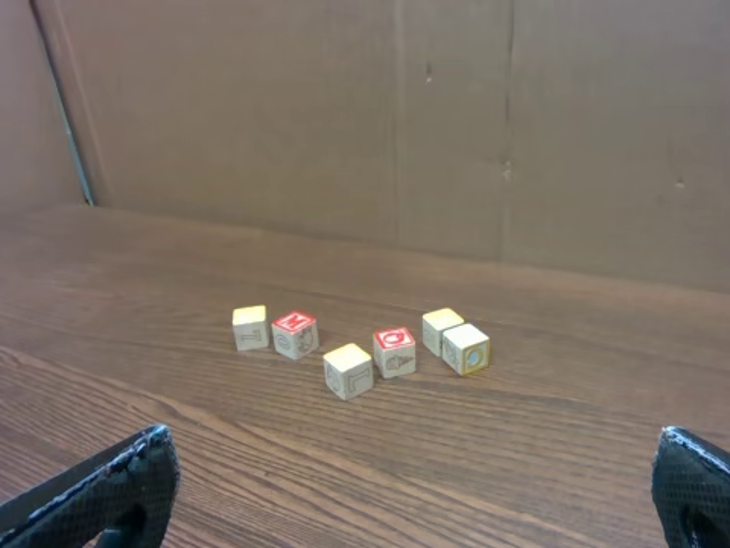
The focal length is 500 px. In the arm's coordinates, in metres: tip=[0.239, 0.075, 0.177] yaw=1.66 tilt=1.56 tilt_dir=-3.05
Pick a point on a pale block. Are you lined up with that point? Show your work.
Pale block: at (441, 318)
Going straight down, the gripper lands: below the picture
Offset right in the picture ≈ 0.022 m
Offset up in the picture ≈ 0.326 m
Picture right, in the arm's axes = (cos(yaw), sin(yaw)) = (cos(1.66), sin(1.66)) = (-0.089, 0.996)
Picture up, in the arm's axes = (-sin(yaw), cos(yaw)) = (-0.996, -0.089)
Move = offset right × picture right + offset up × picture up = 0.022 × (-0.089, 0.996) + 0.326 × (-0.996, -0.089) = (-0.327, -0.007) m
Goal = tip + move = (0.239, 0.075) + (-0.327, -0.007) = (-0.088, 0.068) m
Distance to move = √((-0.327)² + (-0.007)²) = 0.327 m
Lined up (within 0.02 m)? 0.327 ≥ 0.02, so no
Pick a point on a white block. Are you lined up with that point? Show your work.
White block: at (347, 363)
Going straight down, the gripper lands: below the picture
Offset right in the picture ≈ -0.057 m
Offset up in the picture ≈ 0.258 m
Picture right, in the arm's axes = (cos(yaw), sin(yaw)) = (cos(1.66), sin(1.66)) = (-0.089, 0.996)
Picture up, in the arm's axes = (-sin(yaw), cos(yaw)) = (-0.996, -0.089)
Move = offset right × picture right + offset up × picture up = -0.057 × (-0.089, 0.996) + 0.258 × (-0.996, -0.089) = (-0.252, -0.080) m
Goal = tip + move = (0.239, 0.075) + (-0.252, -0.080) = (-0.013, -0.005) m
Distance to move = √((-0.252)² + (-0.080)²) = 0.264 m
Lined up (within 0.02 m)? 0.264 ≥ 0.02, so no
